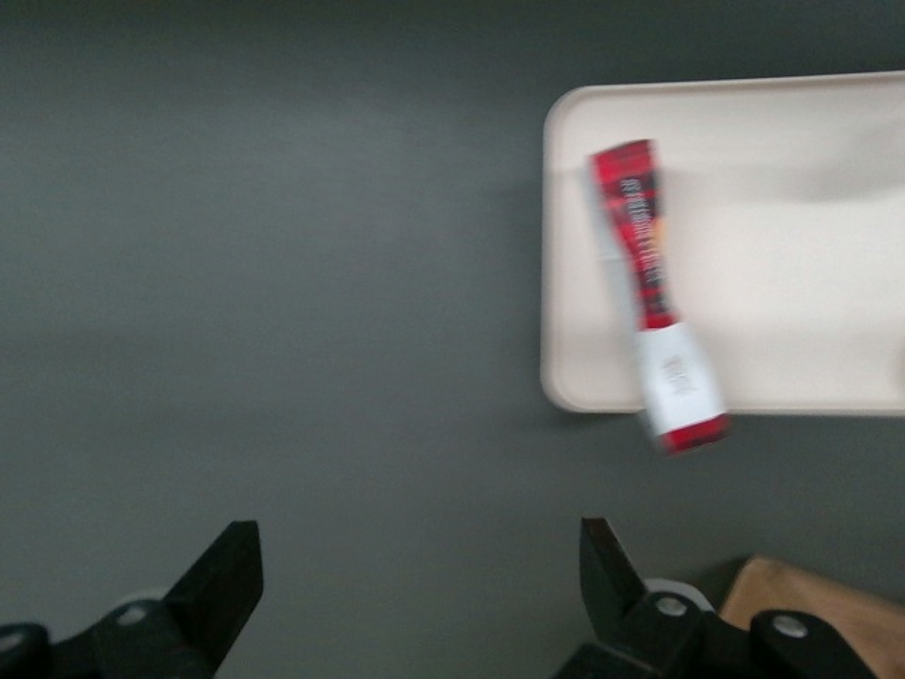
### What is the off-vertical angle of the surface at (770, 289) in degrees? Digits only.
90

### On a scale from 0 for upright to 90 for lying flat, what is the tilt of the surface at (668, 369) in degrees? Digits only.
86

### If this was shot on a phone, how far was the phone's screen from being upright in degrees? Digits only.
77

